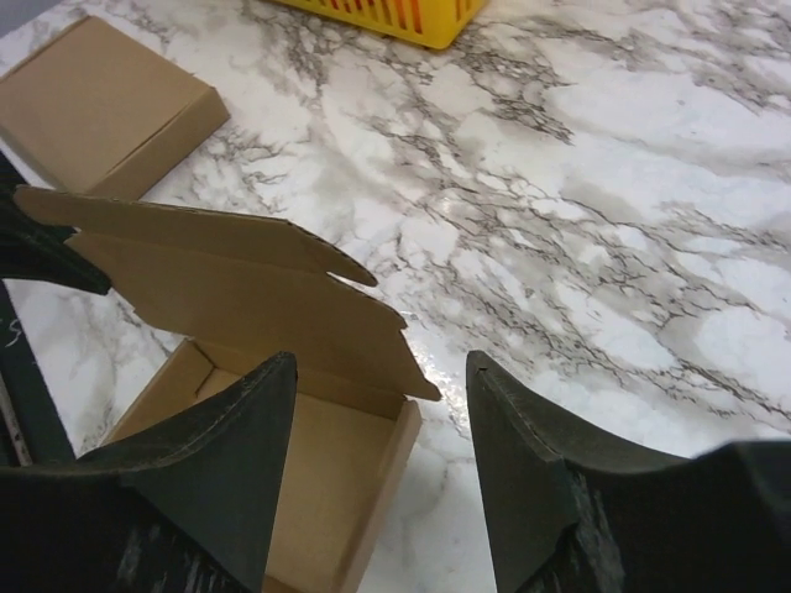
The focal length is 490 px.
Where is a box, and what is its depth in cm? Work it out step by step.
Location: (100, 114)
Edge pixels: (35, 169), (161, 56)
Apparent size = √((161 − 35)² + (169 − 56)²) = 169 px
Real size ≈ 13.7 cm
Depth = focal length × real size ÷ apparent size = 490 × 13.7 ÷ 169 = 39.7 cm
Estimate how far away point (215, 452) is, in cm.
8.5
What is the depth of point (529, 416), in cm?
9.2
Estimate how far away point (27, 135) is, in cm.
39.2
